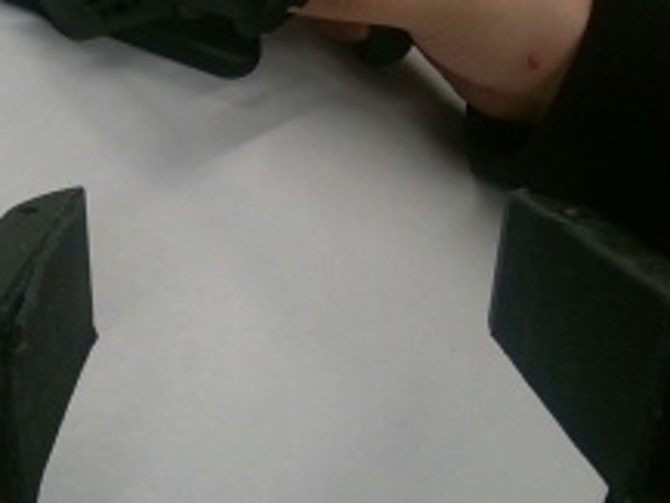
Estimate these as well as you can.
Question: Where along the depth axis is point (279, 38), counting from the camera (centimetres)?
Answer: 26.2

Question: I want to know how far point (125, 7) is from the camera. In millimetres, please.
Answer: 193

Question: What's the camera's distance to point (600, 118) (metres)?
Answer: 0.262

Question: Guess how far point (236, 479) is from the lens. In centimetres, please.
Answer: 16.7

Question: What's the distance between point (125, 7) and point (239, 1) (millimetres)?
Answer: 38

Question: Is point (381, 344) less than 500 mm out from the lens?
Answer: Yes.

